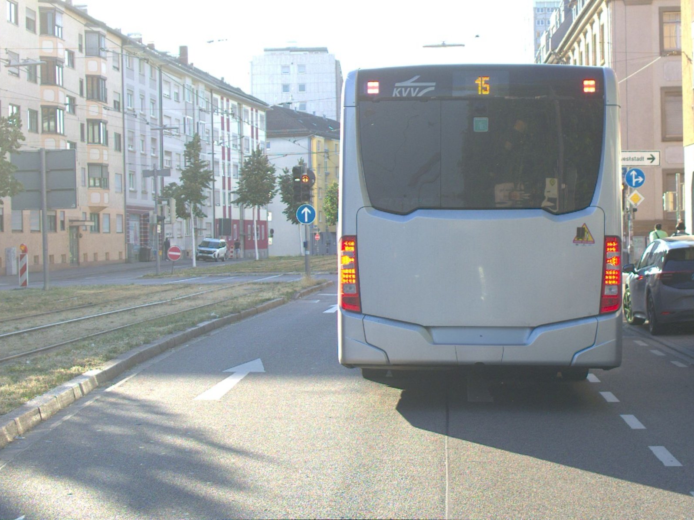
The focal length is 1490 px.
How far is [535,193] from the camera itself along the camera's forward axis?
12879 mm

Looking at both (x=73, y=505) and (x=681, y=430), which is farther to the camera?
(x=681, y=430)

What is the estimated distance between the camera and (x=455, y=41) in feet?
180

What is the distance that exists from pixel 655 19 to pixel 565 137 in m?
50.5

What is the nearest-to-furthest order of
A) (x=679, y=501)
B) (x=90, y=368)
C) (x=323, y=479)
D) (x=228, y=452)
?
(x=679, y=501)
(x=323, y=479)
(x=228, y=452)
(x=90, y=368)

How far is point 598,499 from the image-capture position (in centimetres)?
889

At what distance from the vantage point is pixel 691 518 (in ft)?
27.2

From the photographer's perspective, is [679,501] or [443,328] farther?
[443,328]

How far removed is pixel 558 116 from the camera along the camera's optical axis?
12841 mm

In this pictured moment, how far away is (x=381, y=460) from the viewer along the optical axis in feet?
34.4

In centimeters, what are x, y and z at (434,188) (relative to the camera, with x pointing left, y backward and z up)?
(-76, -1291, 62)

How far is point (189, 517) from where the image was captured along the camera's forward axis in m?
8.29

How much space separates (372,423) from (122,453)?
103 inches

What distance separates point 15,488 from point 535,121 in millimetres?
5799

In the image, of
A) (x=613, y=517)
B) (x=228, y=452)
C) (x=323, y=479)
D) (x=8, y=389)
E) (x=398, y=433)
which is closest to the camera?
(x=613, y=517)

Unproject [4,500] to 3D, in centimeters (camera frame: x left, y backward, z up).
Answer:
(203, -881, -142)

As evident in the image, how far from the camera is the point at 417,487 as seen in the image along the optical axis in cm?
931

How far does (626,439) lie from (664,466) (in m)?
1.69

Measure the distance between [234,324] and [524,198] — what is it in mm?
13353

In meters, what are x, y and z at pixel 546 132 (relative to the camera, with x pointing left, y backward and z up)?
(-1.73, -12.86, 1.10)

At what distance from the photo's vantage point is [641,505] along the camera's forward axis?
8.72 metres

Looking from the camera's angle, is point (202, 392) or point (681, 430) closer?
point (681, 430)

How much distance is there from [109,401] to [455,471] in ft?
17.1
